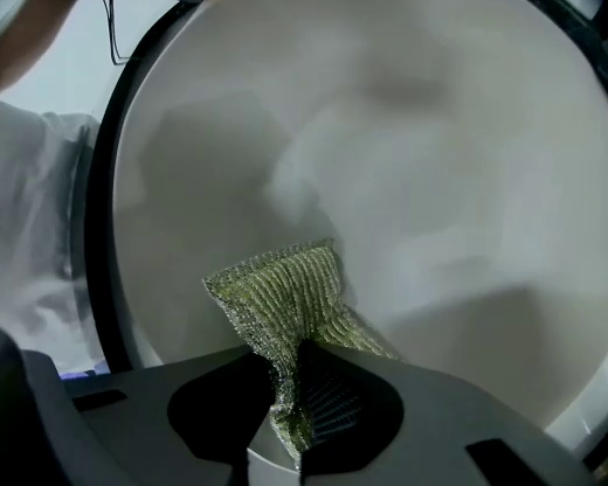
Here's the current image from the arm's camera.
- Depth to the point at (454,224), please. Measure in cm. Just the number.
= 9.9
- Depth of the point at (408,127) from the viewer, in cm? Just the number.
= 10.8
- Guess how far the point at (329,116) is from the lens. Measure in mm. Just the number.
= 127
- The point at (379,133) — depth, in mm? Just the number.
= 116
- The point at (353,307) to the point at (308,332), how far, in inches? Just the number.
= 1.5
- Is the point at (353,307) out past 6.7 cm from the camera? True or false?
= true
